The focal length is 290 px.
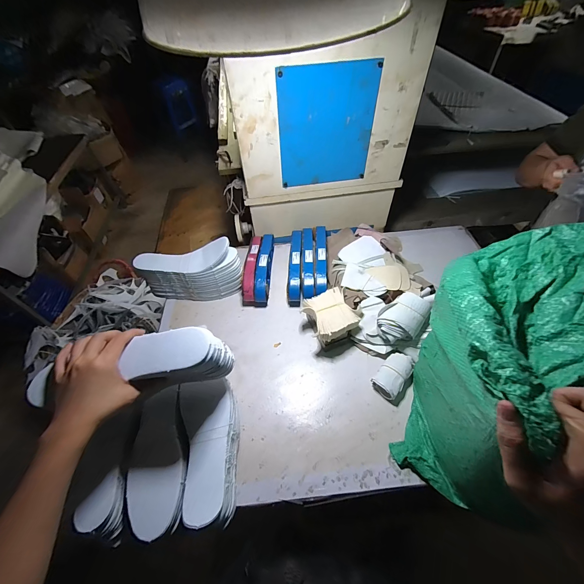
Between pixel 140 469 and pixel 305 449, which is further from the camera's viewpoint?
pixel 305 449

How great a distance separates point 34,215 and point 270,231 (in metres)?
1.664

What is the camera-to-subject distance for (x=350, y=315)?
69.5 centimetres

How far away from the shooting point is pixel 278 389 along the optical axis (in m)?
0.692

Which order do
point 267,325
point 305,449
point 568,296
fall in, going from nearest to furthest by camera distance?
point 568,296
point 305,449
point 267,325

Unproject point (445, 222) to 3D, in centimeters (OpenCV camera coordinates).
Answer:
(60.6, -27.4, 113.3)

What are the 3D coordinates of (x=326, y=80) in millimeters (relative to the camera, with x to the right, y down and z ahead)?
(79, -482, 655)

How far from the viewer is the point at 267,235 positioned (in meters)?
0.944

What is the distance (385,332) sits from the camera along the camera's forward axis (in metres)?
0.676

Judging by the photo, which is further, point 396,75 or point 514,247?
point 396,75

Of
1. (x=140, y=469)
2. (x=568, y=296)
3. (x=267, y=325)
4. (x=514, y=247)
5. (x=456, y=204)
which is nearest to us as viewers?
(x=568, y=296)

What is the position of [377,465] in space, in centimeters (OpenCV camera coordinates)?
(17.2, 35.0, 57.9)

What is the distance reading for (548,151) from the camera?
0.850 metres

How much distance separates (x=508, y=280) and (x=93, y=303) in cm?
150.6

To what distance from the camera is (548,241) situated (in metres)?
0.389

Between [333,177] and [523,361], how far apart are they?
2.381 feet

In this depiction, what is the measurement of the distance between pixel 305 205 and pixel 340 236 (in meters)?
0.168

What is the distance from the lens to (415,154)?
1070 mm

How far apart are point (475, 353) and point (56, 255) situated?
2374 mm

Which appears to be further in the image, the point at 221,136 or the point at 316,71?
the point at 221,136

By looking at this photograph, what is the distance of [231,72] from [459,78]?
4.363 ft

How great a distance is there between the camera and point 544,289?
0.351 meters

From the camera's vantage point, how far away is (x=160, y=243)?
2.144 metres
